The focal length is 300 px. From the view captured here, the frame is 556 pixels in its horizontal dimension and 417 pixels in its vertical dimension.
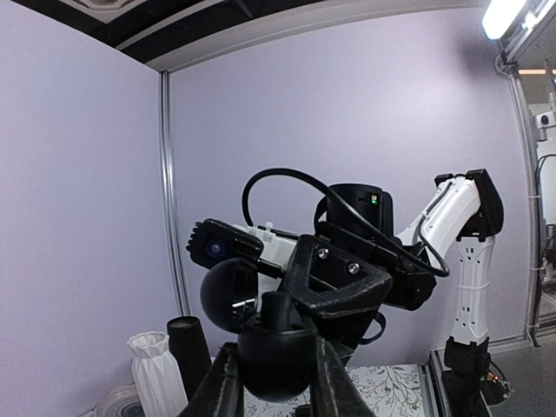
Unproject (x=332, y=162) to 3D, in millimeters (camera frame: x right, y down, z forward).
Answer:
(142, -107, 726)

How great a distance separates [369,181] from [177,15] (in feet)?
6.029

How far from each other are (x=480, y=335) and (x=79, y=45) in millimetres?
1091

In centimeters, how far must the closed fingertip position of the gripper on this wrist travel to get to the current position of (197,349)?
53.2

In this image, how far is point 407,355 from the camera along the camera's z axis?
660 mm

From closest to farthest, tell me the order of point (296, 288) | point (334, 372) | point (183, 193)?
point (334, 372) < point (296, 288) < point (183, 193)

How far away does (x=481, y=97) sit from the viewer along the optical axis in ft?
1.918

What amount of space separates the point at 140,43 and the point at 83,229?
2.110 metres

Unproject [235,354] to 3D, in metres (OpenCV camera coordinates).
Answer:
(-0.012, 0.044, 0.079)

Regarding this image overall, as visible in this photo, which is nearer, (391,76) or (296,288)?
(296,288)

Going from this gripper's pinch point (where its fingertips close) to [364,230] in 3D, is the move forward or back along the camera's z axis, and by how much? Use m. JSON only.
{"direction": "forward", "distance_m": 0.158}

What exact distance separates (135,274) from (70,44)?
2.101ft

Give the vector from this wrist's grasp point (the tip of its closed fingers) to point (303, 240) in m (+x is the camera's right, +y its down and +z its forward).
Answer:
(0.017, -0.030, 0.091)

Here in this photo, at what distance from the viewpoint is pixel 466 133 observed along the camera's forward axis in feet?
1.988

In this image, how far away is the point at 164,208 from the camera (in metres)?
0.888

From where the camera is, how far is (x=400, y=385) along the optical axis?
0.538 meters

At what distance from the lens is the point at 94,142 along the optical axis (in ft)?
2.111

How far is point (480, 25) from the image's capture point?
56.4 cm

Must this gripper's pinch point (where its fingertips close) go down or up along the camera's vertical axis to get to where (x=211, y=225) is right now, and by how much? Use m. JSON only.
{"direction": "up", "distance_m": 0.036}

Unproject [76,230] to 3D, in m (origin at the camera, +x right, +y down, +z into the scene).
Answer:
(-0.457, 0.060, 0.577)

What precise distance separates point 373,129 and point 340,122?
0.280 feet

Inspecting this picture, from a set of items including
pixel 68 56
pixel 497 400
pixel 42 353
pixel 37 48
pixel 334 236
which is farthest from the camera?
pixel 68 56

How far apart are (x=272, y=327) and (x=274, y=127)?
0.742 m

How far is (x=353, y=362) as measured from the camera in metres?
0.712

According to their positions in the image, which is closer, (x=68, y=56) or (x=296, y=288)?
(x=296, y=288)

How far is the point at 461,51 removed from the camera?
0.593 m

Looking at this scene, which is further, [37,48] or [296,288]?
[37,48]
